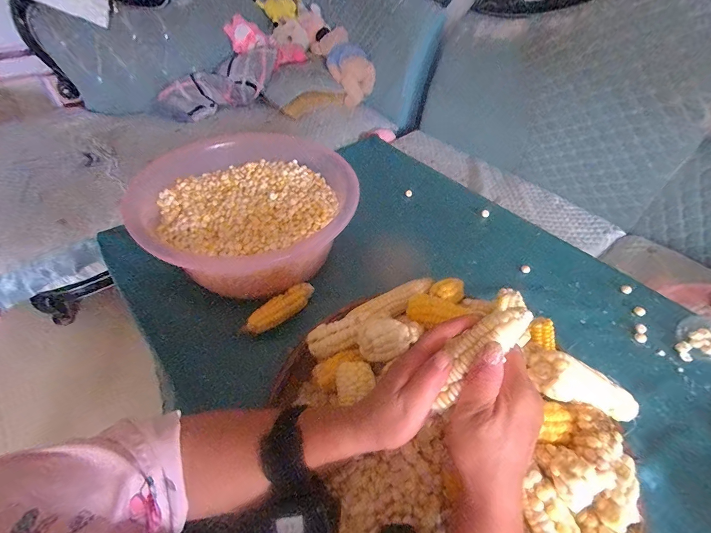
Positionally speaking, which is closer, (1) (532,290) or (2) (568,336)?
(2) (568,336)

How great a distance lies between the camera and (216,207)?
54.6 cm

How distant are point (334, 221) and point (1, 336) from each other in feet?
5.083

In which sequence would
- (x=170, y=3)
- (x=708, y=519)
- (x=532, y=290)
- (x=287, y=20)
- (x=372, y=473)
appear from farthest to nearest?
(x=287, y=20)
(x=170, y=3)
(x=532, y=290)
(x=708, y=519)
(x=372, y=473)

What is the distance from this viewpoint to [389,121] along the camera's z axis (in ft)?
5.494

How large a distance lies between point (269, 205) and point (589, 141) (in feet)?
3.717

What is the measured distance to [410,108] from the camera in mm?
1630

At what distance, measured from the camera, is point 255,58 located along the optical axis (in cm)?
152.3

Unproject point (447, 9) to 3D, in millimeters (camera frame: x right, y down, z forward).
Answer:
(404, -1126, 1465)

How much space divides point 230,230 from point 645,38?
1.242 metres

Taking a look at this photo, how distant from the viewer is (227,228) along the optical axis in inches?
20.36

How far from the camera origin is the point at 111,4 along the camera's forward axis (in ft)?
4.416

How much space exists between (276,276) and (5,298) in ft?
3.416

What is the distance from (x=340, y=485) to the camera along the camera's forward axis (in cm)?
31.8

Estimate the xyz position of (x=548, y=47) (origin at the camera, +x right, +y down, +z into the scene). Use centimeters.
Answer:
(66.0, -74.9, 114.6)

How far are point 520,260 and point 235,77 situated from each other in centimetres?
149.9

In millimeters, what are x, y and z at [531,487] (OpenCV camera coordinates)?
(154, 194, 293)

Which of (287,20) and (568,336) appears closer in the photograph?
(568,336)

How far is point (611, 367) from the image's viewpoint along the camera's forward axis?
1.581ft

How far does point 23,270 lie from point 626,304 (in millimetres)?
1468

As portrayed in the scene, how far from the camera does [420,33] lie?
4.962ft

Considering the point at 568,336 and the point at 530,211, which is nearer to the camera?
the point at 568,336

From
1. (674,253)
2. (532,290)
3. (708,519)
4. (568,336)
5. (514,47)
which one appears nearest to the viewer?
(708,519)
